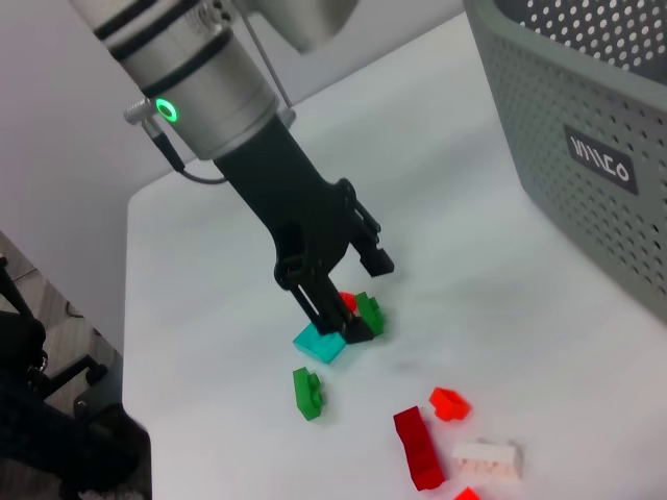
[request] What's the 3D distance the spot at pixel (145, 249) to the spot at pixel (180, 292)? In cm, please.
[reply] roughly 11.9 cm
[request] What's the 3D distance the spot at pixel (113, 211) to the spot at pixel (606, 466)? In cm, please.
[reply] roughly 67.6 cm
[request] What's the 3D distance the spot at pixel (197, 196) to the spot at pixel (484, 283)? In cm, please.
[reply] roughly 40.0 cm
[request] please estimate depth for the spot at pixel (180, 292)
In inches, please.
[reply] Roughly 22.6 in from the viewpoint.
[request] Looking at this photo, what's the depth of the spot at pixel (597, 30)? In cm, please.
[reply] Maybe 45.3 cm.
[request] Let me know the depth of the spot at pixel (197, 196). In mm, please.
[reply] Depth: 713 mm.
